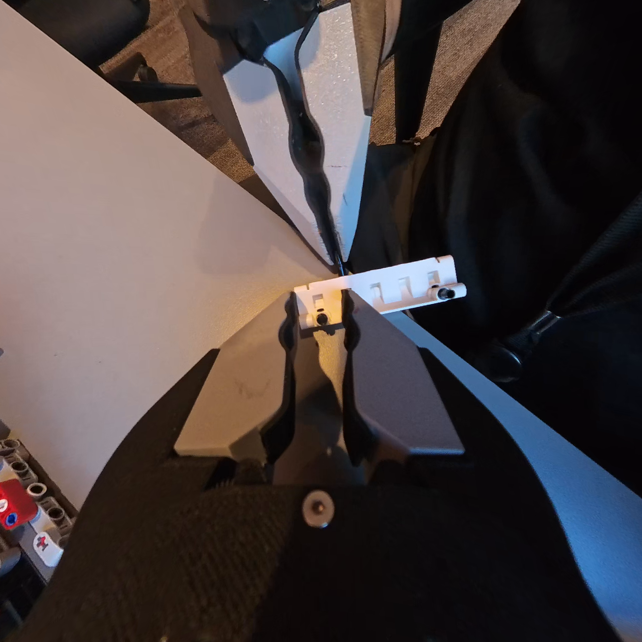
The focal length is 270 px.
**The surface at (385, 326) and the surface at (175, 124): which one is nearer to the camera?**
Pretty sure it's the surface at (385, 326).

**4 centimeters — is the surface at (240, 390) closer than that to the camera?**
no

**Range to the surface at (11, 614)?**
That's 11.5 centimeters.

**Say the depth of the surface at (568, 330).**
The depth is 13.6 centimeters.

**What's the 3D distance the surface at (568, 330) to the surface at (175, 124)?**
Approximately 147.3 centimeters.

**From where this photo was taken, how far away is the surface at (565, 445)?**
12.8 centimeters or so.

